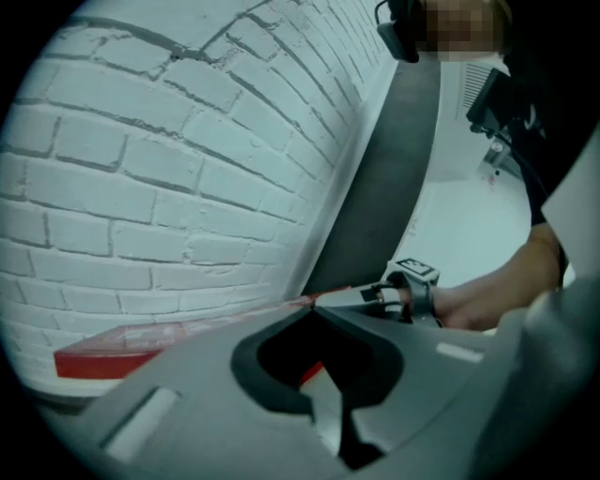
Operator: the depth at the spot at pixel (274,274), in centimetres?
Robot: about 39.6 centimetres
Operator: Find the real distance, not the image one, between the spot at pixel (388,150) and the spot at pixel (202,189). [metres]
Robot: about 0.485 metres
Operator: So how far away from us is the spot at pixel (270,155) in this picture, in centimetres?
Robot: about 23.8 centimetres
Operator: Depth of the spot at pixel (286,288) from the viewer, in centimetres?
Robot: about 46.0 centimetres
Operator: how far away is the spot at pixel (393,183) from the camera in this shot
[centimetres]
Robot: about 34.1 centimetres
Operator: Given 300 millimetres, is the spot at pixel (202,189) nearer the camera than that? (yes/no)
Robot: yes
